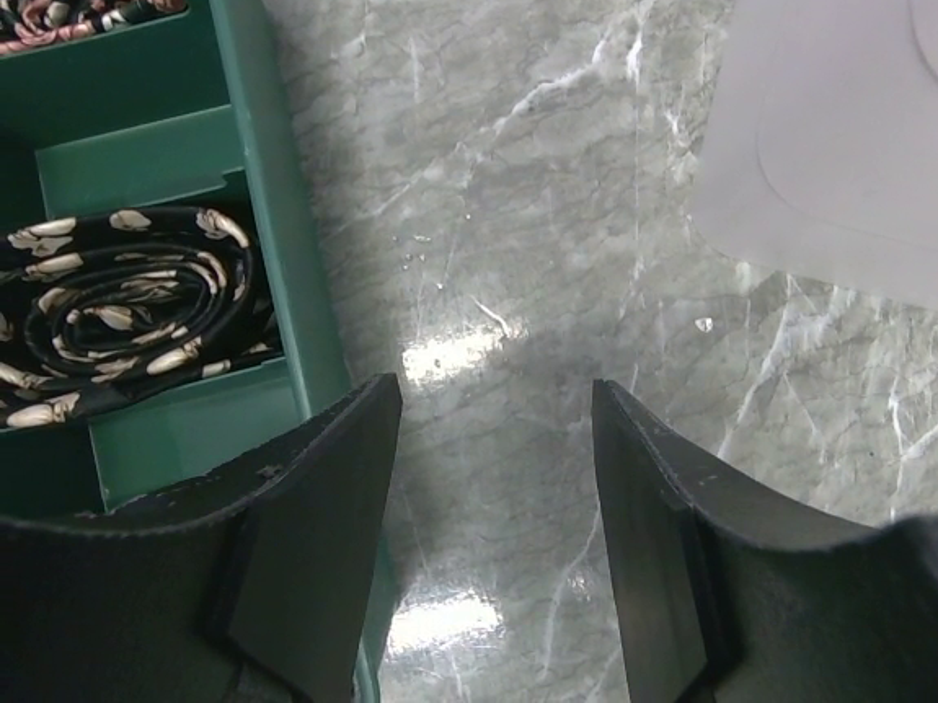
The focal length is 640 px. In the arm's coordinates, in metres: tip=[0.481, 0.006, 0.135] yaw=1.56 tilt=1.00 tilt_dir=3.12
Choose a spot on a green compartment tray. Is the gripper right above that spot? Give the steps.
Green compartment tray: at (160, 111)
Spot straight below the gripper: (504, 392)
Gap right in the picture ≈ -0.145 m
Gap up in the picture ≈ 0.114 m
Picture right, in the arm's axes = (cos(yaw), sin(yaw)) = (cos(1.56), sin(1.56)) = (0.011, 1.000)
Picture up, in the arm's axes = (-sin(yaw), cos(yaw)) = (-1.000, 0.011)
Move = gap right × picture right + gap up × picture up = -0.145 × (0.011, 1.000) + 0.114 × (-1.000, 0.011) = (-0.116, -0.144) m
Target = tip + move = (0.481, 0.006) + (-0.116, -0.144) = (0.365, -0.138) m
Length of the move = √((-0.116)² + (-0.144)²) = 0.185 m
Lined up (within 0.02 m)? 0.185 ≥ 0.02, so no
